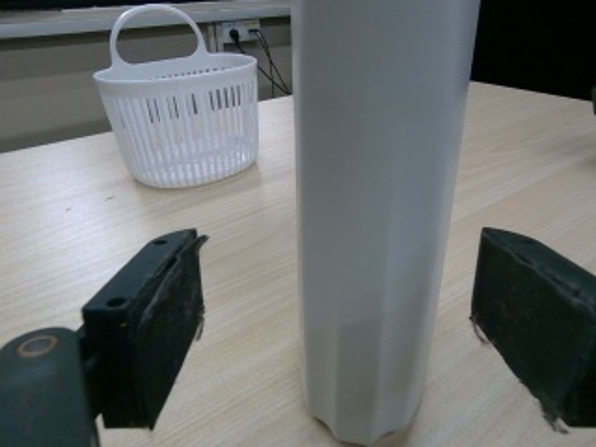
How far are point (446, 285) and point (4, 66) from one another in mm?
1592

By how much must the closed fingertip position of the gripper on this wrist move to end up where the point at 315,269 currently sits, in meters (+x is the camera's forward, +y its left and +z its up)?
(0.009, 0.006, -0.006)

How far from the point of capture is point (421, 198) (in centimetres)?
10.6

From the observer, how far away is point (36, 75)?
4.500 feet

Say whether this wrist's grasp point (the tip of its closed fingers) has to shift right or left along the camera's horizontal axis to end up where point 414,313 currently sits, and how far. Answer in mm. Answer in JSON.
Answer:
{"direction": "right", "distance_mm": 25}

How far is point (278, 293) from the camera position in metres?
0.234

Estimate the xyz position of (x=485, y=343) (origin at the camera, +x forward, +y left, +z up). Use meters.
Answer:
(0.195, -0.092, -0.059)

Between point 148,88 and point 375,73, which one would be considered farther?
point 148,88

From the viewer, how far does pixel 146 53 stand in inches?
60.03

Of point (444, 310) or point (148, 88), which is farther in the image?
point (148, 88)

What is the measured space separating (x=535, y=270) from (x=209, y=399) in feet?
0.471

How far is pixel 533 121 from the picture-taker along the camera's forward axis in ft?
1.635

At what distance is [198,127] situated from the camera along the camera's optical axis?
0.330 m

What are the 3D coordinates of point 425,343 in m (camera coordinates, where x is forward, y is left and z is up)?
(0.140, -0.044, -0.042)

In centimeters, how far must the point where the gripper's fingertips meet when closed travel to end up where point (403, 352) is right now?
4.7

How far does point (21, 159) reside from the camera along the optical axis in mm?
442

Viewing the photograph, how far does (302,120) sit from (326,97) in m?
0.010

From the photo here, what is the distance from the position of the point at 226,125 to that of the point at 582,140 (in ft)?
1.266

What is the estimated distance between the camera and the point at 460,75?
9.7 cm

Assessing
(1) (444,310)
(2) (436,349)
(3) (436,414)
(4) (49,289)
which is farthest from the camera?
(4) (49,289)

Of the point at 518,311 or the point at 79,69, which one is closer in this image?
the point at 518,311

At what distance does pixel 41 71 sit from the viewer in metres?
1.375

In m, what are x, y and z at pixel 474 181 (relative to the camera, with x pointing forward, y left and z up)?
(0.360, -0.159, 0.038)

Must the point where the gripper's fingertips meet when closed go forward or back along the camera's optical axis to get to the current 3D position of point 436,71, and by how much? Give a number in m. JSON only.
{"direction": "back", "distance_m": 0.022}

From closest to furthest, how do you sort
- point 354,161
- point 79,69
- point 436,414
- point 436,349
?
point 354,161, point 436,414, point 436,349, point 79,69

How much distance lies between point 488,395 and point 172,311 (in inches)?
5.90
